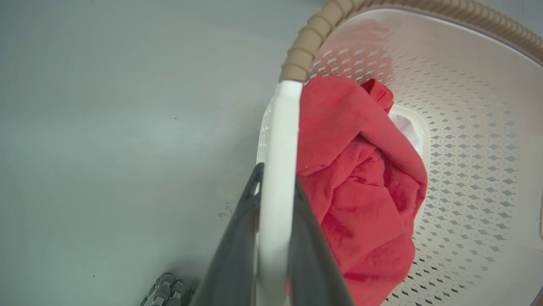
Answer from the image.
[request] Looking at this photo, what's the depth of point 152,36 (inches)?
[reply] about 11.3 inches
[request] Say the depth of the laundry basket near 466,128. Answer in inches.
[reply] about 8.7 inches
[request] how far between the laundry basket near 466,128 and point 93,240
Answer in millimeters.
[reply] about 493 millimeters
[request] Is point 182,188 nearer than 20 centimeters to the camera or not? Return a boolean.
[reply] false
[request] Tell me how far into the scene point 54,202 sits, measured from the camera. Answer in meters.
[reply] about 0.261 meters
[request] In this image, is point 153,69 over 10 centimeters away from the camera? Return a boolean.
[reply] true
